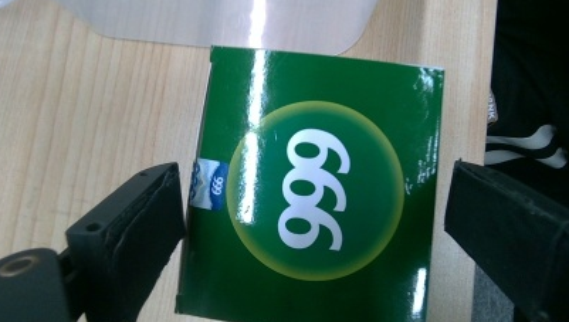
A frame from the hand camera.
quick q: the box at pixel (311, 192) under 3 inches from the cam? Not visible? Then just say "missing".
No
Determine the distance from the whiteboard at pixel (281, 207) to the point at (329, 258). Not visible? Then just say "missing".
missing
